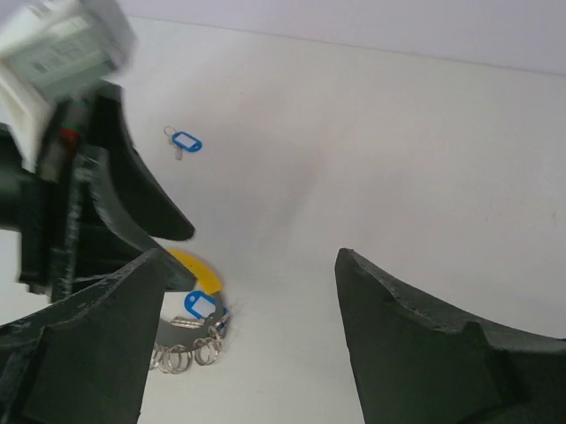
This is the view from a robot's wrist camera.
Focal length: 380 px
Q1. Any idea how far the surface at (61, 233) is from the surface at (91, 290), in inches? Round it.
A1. It's about 4 inches.

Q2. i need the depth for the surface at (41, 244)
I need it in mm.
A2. I'd say 175 millimetres.

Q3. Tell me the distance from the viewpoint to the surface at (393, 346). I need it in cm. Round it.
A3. About 9 centimetres from the camera.

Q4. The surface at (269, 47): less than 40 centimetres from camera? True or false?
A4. False

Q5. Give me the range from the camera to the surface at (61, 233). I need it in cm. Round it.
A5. It's 17 centimetres away.

